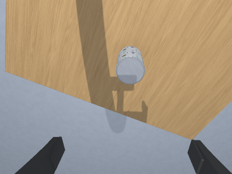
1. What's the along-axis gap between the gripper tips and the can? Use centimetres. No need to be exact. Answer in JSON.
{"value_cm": 28}
